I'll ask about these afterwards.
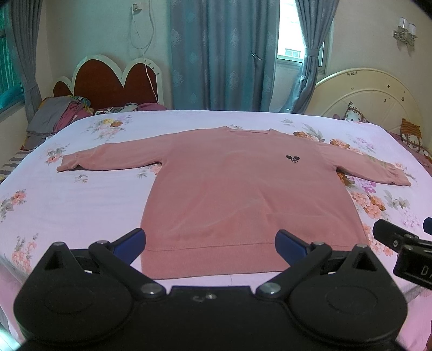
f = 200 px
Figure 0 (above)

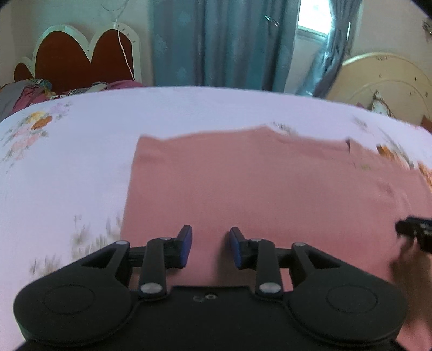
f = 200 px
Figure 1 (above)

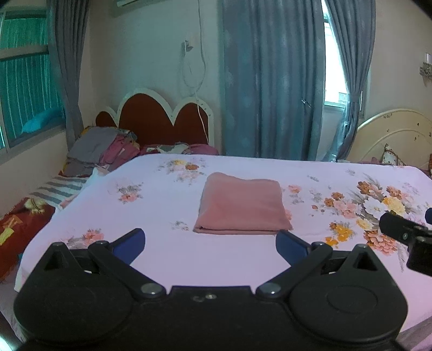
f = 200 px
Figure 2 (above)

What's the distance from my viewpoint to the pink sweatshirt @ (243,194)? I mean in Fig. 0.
448 millimeters.

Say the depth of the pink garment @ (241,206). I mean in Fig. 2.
595 millimeters.

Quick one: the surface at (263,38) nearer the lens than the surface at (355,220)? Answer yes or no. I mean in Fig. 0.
No.

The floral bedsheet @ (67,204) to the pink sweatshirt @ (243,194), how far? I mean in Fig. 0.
436 millimeters.

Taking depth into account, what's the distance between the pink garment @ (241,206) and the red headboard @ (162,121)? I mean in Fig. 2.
1526 millimeters.

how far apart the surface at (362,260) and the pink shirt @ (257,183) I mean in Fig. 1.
145 millimeters.

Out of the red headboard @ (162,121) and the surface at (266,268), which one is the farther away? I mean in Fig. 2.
The red headboard @ (162,121).

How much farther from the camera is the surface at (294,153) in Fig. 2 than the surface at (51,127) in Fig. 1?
1359 millimeters.

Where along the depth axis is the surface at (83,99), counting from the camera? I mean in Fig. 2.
1821 millimeters.

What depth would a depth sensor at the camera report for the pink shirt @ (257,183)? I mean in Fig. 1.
216 millimeters.

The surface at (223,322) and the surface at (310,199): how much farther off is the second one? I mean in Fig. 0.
389 millimeters.

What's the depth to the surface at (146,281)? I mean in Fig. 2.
64 millimeters.

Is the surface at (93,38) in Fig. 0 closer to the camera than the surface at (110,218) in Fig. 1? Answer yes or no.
No.

